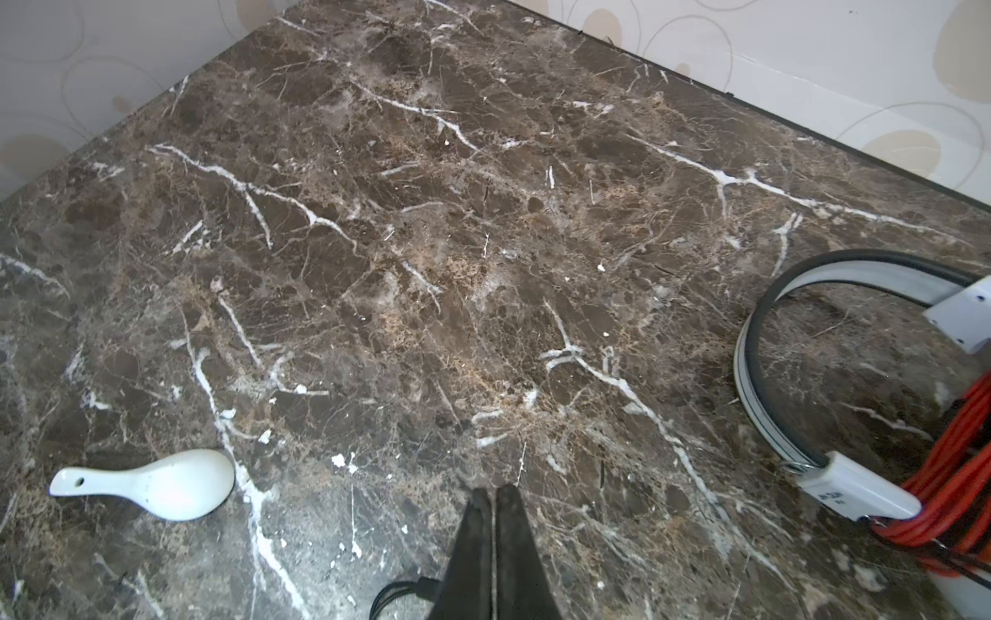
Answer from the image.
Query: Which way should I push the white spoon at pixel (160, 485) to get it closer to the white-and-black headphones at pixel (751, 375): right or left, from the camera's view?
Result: Right
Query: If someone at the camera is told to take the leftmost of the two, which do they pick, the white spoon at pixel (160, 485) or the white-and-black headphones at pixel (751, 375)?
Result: The white spoon
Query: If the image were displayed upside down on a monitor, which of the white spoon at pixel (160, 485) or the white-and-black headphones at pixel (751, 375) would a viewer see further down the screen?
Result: The white-and-black headphones
